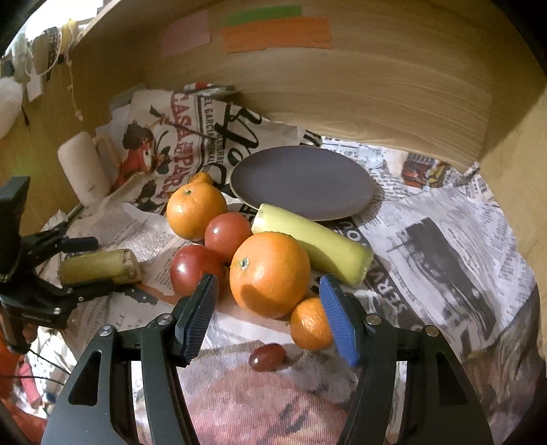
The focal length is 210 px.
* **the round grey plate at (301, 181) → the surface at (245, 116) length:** 15.4 centimetres.
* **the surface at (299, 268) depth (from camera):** 13.4 centimetres.
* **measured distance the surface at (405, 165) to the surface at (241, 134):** 30.8 centimetres.
